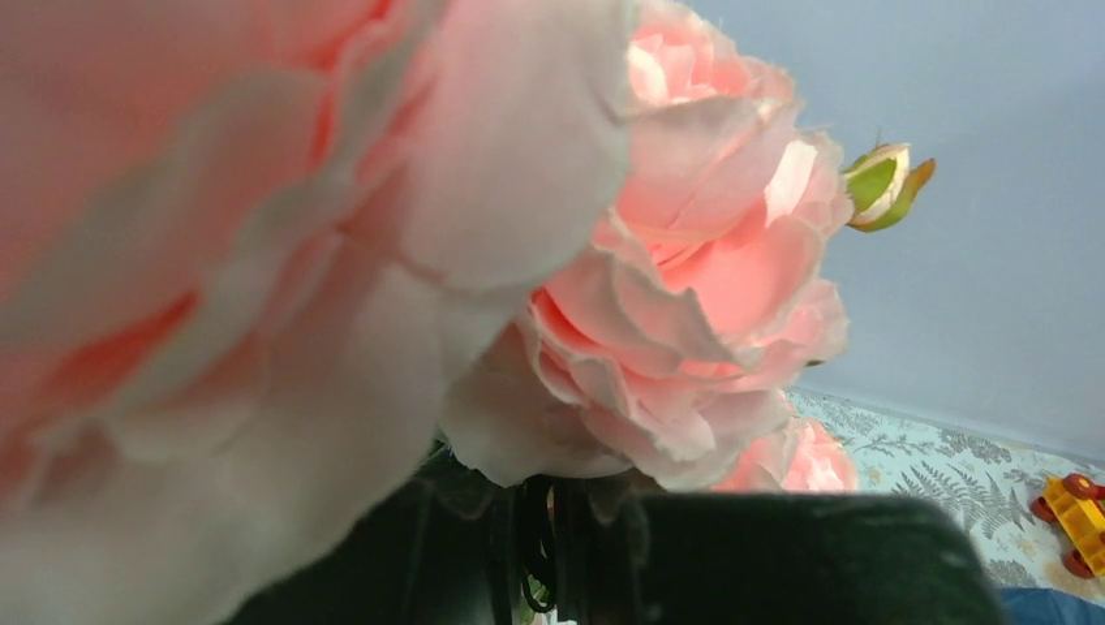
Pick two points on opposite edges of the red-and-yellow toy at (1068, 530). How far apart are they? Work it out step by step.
Physical span ≈ 9.8 cm
Edge pixels: (1068, 475), (1068, 570)
Span in pixels = 570 - 475 = 95 px
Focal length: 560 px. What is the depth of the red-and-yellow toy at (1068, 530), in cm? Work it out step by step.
Depth = focal length * physical span / span in pixels = 560 * 9.8 / 95 = 57.8 cm
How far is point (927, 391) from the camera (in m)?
0.719
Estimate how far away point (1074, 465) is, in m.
0.683
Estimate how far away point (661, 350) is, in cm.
7.1
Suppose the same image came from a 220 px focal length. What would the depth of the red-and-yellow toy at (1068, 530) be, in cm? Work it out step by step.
Depth = focal length * physical span / span in pixels = 220 * 9.8 / 95 = 22.7 cm
